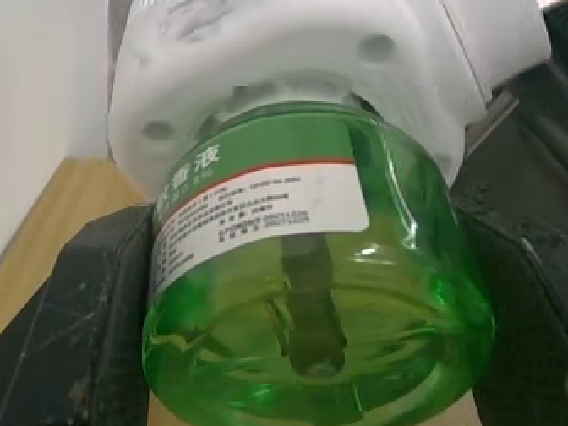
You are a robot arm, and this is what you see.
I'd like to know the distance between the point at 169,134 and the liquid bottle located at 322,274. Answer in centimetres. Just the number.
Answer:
4.0
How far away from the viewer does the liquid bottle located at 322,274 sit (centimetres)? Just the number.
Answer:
6.8
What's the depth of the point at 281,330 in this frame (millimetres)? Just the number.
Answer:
72
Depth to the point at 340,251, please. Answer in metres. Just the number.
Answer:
0.068
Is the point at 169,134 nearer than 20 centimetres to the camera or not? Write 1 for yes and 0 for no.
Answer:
1
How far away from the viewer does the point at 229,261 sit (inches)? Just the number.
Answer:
2.8
